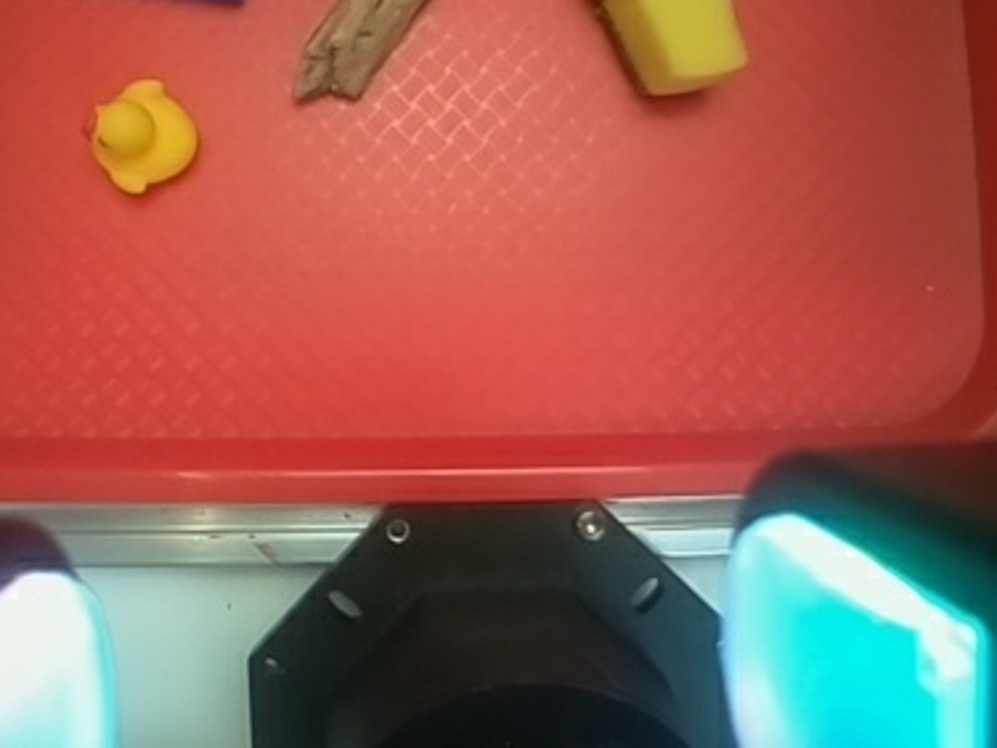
> The duck: how wide? No need to be exact.
3 cm
> Could you estimate how far the duck is from the camera? No need to be exact.
27 cm
